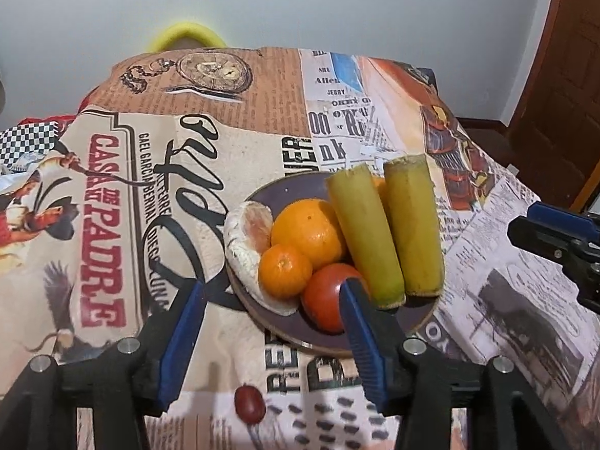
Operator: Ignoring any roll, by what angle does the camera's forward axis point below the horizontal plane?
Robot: 47 deg.
